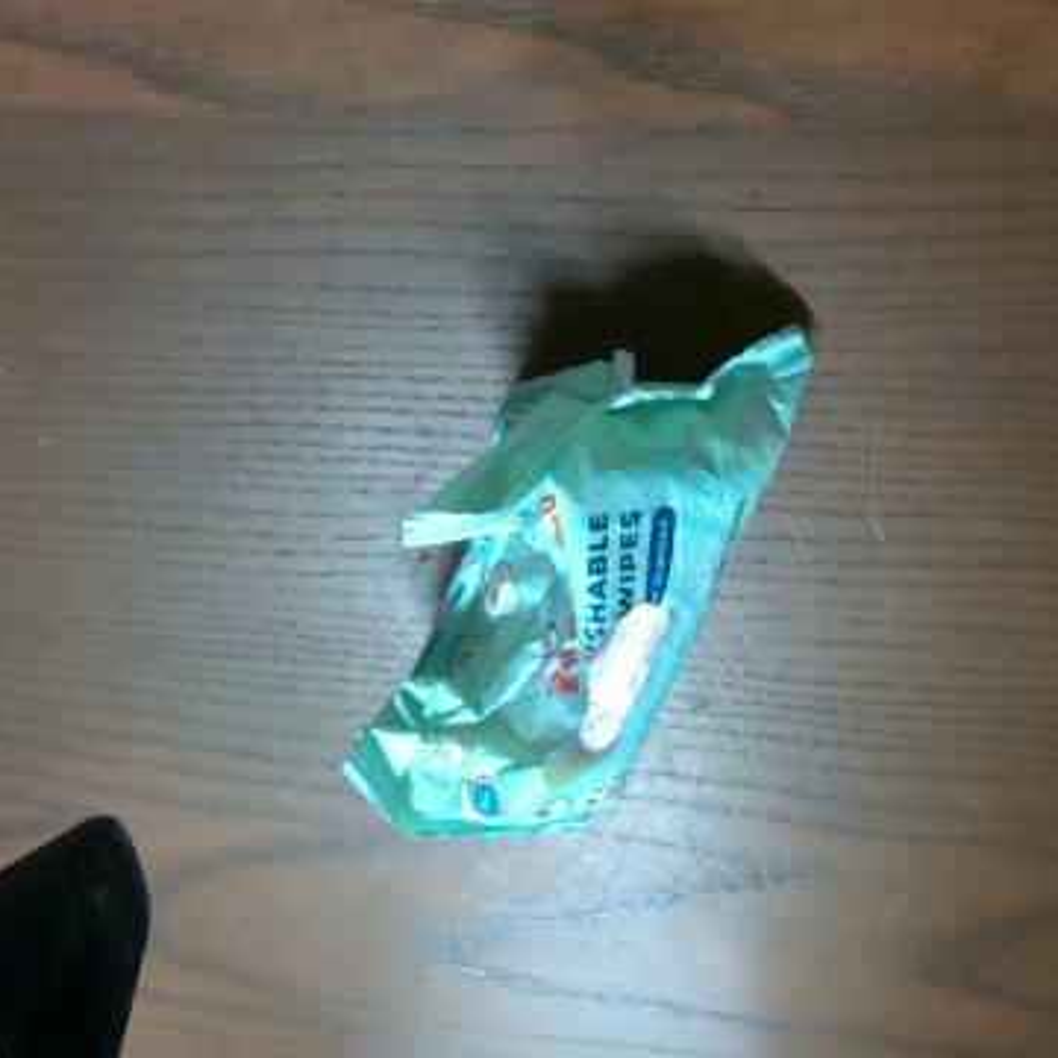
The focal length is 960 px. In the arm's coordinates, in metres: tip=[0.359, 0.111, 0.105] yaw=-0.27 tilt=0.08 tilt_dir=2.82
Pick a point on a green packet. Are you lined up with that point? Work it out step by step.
Green packet: at (598, 504)
Going straight down, the gripper lands at: (629, 562)
Gap right in the picture ≈ -0.005 m
Gap up in the picture ≈ 0.010 m
Picture right, in the arm's axes = (cos(yaw), sin(yaw)) = (cos(-0.27), sin(-0.27)) = (0.964, -0.267)
Picture up, in the arm's axes = (-sin(yaw), cos(yaw)) = (0.267, 0.964)
Move = gap right × picture right + gap up × picture up = -0.005 × (0.964, -0.267) + 0.010 × (0.267, 0.964) = (-0.002, 0.011) m
Target = tip + move = (0.359, 0.111) + (-0.002, 0.011) = (0.357, 0.122) m
Distance to move = √((-0.002)² + 0.011²) = 0.011 m
Lined up (within 0.02 m)? 0.011 < 0.02, so yes
